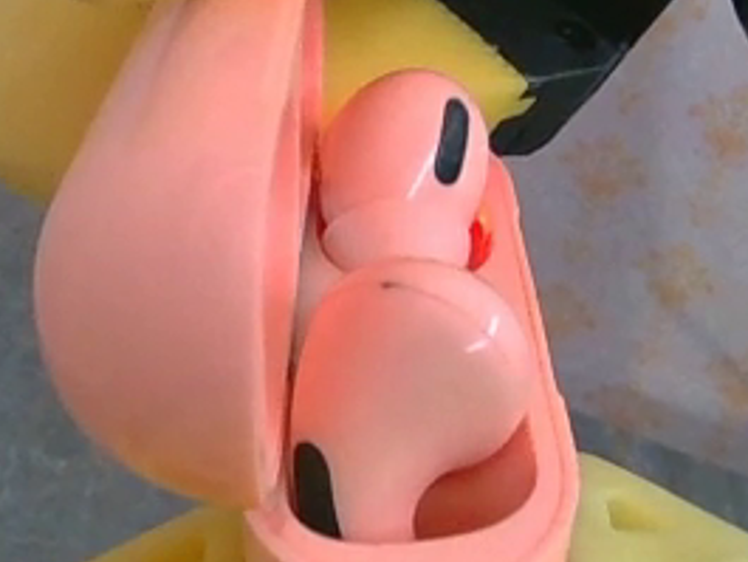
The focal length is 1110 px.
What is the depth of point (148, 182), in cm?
6.0
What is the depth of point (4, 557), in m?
0.593
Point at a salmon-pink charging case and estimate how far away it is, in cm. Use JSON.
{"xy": [167, 281], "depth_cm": 5.8}
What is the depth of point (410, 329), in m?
0.066
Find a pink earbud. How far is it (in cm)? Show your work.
Location: (410, 393)
Endpoints: (374, 541), (443, 264)
Span in the image = √((443 − 374)² + (541 − 264)²) = 285 px
True span ≈ 1.7 cm
Distance = focal length × true span ÷ span in the image = 1110 × 1.7 ÷ 285 = 6.6 cm
